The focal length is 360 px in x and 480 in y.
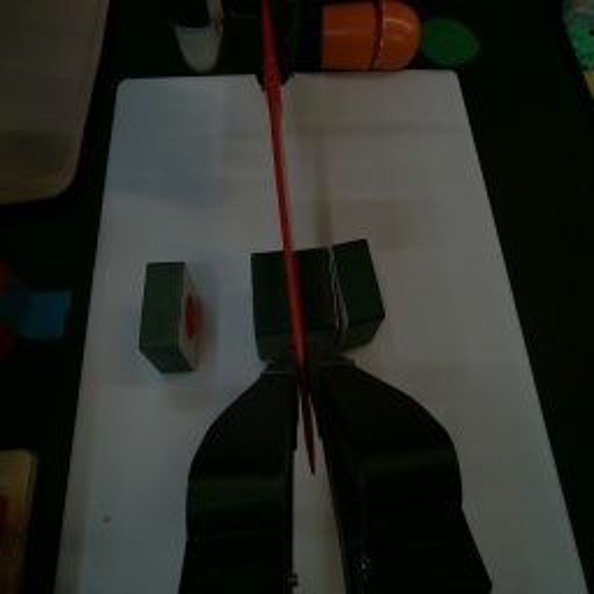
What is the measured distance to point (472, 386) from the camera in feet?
0.701

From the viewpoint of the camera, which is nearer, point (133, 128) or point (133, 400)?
point (133, 400)

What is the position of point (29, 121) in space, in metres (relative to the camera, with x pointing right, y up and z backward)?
(-0.202, 0.103, -0.267)

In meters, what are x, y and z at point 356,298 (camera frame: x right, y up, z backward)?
(0.030, 0.002, -0.185)

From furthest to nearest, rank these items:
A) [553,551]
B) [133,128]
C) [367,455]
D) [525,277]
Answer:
[133,128] > [525,277] > [553,551] > [367,455]

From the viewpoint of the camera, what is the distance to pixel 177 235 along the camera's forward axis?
239 millimetres

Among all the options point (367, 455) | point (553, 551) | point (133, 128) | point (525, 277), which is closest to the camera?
point (367, 455)

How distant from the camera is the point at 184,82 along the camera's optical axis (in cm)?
28.0

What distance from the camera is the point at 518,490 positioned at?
0.197 meters

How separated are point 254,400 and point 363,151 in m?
0.205

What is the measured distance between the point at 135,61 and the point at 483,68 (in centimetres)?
28.5

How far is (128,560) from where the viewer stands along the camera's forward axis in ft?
0.598

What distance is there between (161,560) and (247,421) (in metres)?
0.137

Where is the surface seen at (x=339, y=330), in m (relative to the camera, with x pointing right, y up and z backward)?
(0.023, -0.011, -0.191)

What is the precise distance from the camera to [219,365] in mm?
214

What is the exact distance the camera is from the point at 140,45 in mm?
292

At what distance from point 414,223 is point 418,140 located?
5.6 centimetres

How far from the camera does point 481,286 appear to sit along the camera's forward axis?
234 millimetres

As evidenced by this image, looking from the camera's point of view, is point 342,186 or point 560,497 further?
point 342,186

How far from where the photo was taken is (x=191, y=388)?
0.209 metres

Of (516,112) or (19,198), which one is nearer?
(19,198)

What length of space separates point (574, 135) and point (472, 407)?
19.1 cm

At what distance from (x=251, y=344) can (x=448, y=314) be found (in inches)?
4.94
